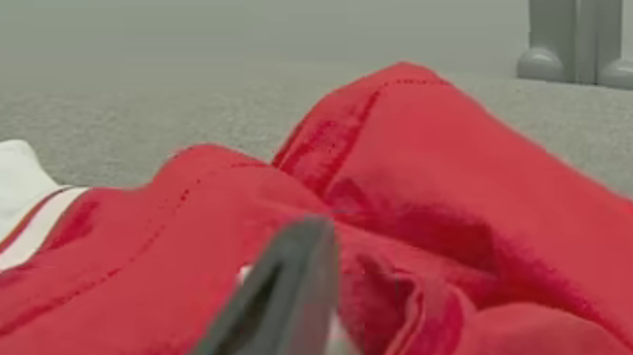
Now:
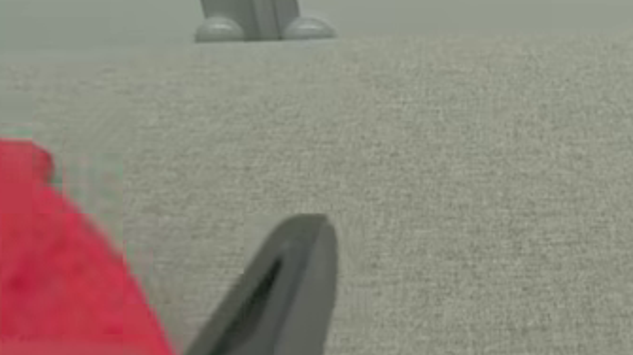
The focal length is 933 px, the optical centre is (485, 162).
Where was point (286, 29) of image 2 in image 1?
[603, 70]
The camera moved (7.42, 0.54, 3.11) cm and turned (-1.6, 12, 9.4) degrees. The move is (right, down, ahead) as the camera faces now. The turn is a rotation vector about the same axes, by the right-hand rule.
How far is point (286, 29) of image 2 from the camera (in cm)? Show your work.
In image 1: (603, 70)
Lens distortion: small
Without the rotation = (603, 70) rotated by (1.6, -12, -9.4) degrees = (389, 42)
Shift in x = 389 − 286 = 103 px
Pixels from centre = 389 − 485 = -96 px
Depth = (focal length × move right − pixels from centre × move ahead) ÷ shift = (933 × 7.42 − (-96) × 3.11) ÷ 103 = (6922.86 − (-298.56)) ÷ 103 = 7221.42 ÷ 103 = 70.1 cm
